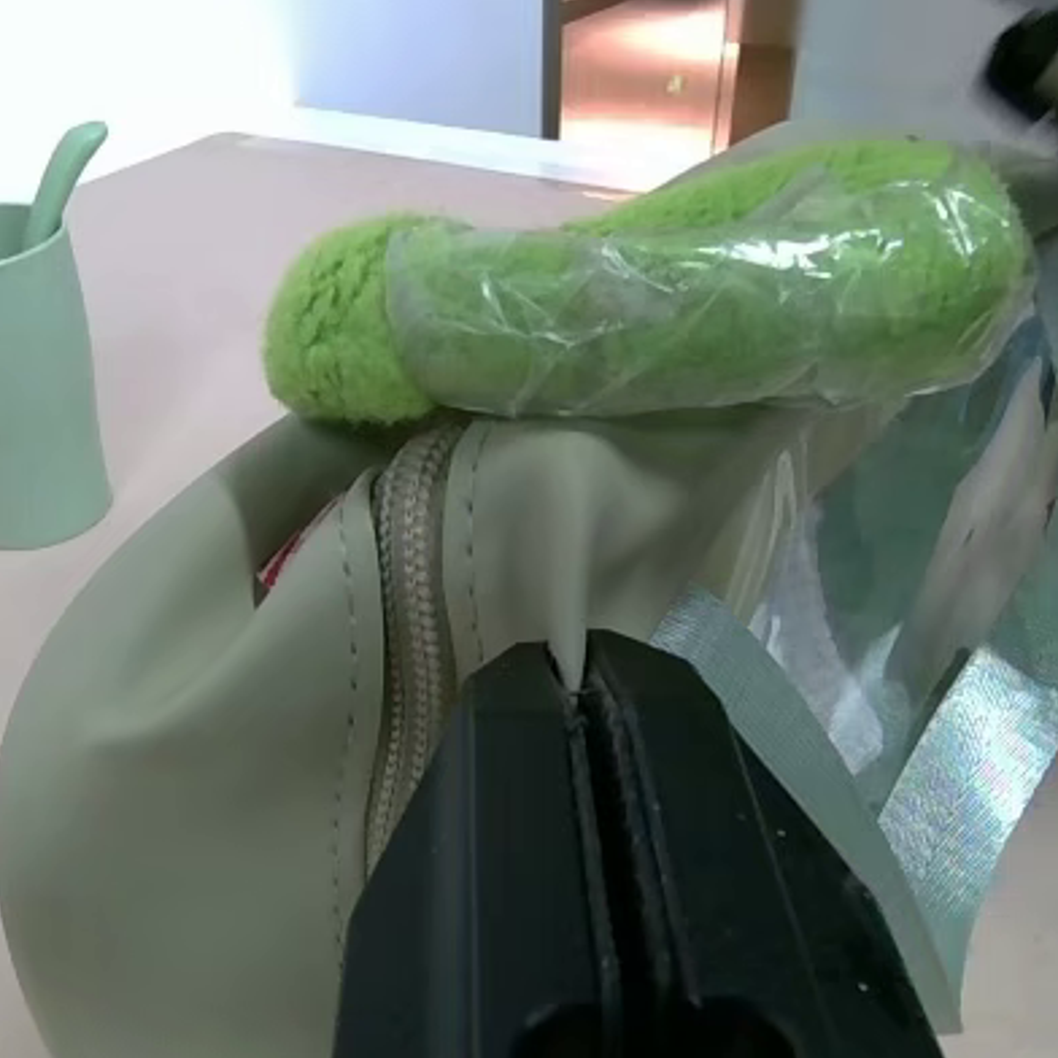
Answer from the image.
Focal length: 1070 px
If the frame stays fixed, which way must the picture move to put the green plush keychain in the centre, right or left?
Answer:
left
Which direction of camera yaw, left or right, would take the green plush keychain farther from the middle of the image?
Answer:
left
